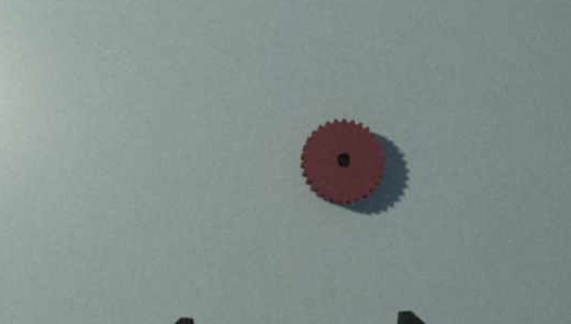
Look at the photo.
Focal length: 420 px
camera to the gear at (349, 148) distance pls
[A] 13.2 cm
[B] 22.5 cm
B
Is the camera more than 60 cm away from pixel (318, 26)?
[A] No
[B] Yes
A
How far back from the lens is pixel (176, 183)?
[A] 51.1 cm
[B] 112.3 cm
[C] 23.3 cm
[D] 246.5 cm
C
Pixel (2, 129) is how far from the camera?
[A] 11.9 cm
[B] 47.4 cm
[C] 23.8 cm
C
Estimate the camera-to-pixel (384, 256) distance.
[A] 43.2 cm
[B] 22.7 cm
B
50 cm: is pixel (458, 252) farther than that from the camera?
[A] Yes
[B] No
B
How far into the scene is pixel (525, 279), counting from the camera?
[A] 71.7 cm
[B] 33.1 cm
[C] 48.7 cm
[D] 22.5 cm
D
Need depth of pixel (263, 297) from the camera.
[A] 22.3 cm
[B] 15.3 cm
A
